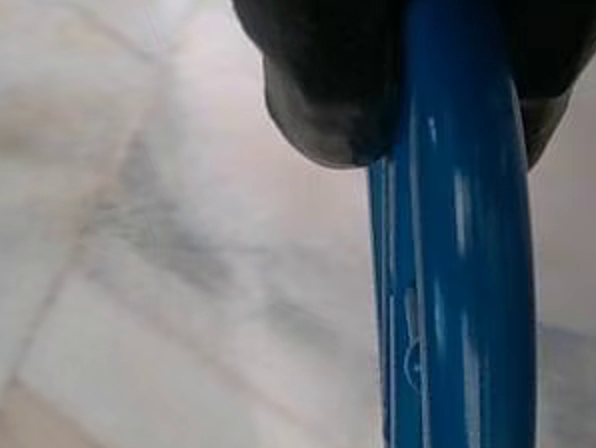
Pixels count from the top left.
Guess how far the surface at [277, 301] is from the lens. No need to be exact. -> Estimated at 67cm.
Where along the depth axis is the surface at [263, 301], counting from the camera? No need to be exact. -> Around 67cm.
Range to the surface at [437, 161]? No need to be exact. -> The surface at [437, 161] sits about 6cm away.
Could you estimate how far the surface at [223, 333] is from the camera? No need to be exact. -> It's about 68cm away.
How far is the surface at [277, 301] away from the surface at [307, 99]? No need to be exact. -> It's about 60cm.
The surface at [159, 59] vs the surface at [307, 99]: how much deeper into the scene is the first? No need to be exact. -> 58cm behind.
